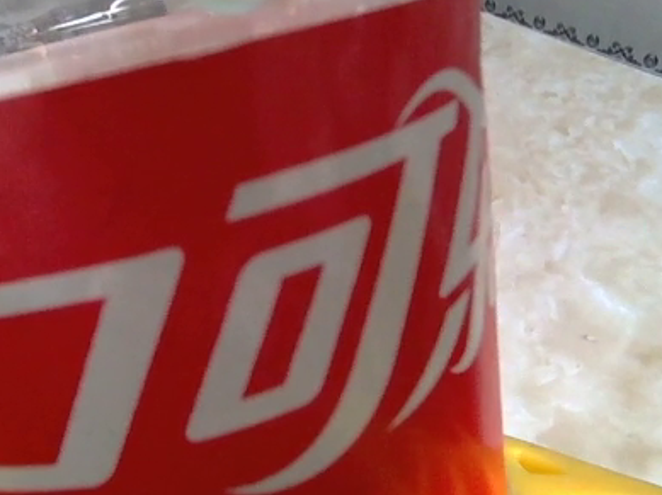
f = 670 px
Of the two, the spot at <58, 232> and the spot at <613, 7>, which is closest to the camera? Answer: The spot at <58, 232> is nearer.
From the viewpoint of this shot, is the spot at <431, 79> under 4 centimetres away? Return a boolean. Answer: False
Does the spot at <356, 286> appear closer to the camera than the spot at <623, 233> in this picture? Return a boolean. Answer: True
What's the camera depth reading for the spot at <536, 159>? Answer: Maybe 55 centimetres.
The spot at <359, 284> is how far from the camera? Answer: Roughly 6 centimetres.
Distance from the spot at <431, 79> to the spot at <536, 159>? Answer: That's roughly 52 centimetres.
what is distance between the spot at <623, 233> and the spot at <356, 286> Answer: Close to 49 centimetres.
